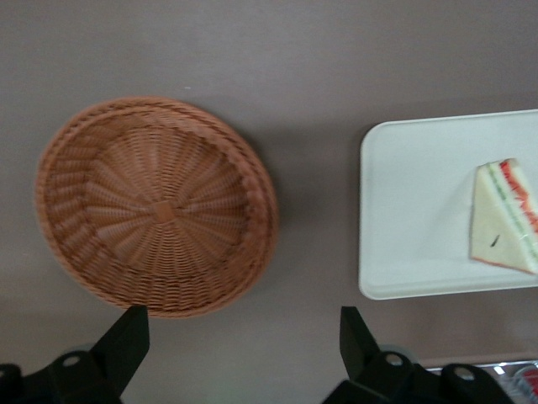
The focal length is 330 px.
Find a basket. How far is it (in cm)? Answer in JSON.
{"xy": [155, 206], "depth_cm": 43.3}
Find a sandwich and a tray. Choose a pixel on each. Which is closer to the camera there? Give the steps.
Sandwich: pixel (504, 220), depth: about 39.9 cm
Tray: pixel (412, 203), depth: about 44.9 cm
Comparison: 39.9 < 44.9
Answer: sandwich
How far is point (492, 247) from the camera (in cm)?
42.9
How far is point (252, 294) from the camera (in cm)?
50.0
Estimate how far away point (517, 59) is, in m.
0.387
